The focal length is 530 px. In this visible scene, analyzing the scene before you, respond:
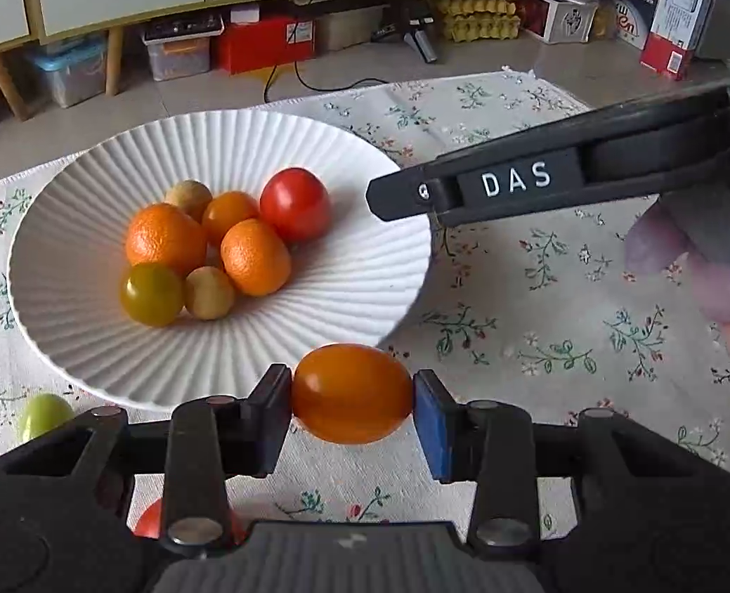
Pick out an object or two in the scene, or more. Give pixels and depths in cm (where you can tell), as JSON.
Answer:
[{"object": "red tomato", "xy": [150, 521]}, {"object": "green fruit", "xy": [44, 414], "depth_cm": 18.2}, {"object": "orange tomato", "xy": [351, 393], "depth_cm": 13.6}, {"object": "white ribbed plate", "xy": [86, 327], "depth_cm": 20.5}, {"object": "yellow-green tomato", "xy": [151, 293], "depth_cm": 21.1}]

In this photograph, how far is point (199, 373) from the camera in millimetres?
197

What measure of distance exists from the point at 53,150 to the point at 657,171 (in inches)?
42.41

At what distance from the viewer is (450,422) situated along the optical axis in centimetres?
10.8

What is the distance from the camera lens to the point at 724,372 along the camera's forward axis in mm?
257

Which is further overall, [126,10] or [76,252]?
[126,10]

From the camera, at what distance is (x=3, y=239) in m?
0.275

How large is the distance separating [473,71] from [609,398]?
47.44 inches

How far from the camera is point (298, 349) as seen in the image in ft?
0.694

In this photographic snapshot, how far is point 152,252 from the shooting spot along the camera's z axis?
228mm

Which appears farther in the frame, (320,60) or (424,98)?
(320,60)

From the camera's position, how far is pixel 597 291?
290 millimetres

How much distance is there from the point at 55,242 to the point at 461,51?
1.353 m

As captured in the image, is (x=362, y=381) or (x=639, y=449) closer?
(x=639, y=449)

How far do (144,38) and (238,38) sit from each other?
219 mm

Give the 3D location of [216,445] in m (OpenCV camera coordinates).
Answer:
(-0.026, 0.026, 0.086)

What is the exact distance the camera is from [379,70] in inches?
46.91

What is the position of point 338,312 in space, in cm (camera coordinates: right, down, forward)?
(-1.2, 0.7, 23.0)
